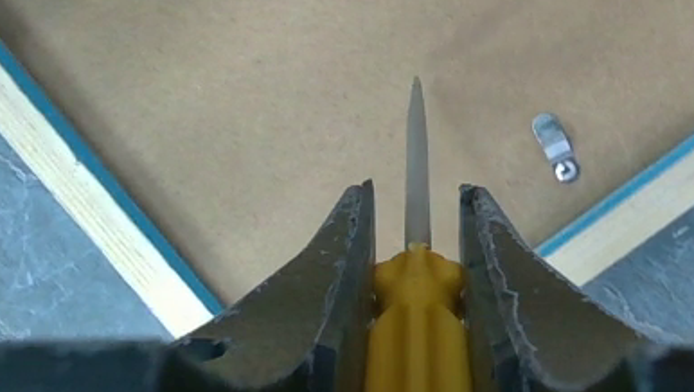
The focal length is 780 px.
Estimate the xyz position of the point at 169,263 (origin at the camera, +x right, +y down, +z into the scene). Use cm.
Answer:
(-5.3, 2.0, 24.9)

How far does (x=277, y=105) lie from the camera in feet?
0.785

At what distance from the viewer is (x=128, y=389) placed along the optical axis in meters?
0.036

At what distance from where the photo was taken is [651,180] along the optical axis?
223 millimetres

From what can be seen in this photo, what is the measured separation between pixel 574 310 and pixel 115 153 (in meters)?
0.192

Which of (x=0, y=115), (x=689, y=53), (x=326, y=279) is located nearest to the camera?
(x=326, y=279)

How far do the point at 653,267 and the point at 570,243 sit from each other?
0.039m

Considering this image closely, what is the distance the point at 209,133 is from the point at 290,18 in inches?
1.72

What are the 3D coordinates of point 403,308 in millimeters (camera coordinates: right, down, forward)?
(8, 15, 110)

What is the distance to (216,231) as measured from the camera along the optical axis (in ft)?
0.829

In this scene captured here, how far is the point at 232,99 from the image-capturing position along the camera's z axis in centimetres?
24.1

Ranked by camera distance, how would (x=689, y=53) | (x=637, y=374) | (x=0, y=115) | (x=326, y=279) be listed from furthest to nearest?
(x=0, y=115), (x=689, y=53), (x=326, y=279), (x=637, y=374)

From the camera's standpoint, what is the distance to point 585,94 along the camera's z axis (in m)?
0.227

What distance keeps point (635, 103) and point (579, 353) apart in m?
0.172

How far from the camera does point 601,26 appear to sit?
0.725 ft

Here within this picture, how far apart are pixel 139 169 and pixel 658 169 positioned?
6.26 inches

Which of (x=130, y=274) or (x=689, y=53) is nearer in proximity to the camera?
(x=689, y=53)

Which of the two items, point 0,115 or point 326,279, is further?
point 0,115

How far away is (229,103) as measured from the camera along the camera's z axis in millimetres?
241

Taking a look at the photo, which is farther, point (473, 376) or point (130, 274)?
point (130, 274)

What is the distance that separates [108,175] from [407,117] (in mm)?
94

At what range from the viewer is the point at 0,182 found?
267mm

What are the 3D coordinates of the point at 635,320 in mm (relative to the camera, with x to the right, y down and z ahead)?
(96, 41, 253)
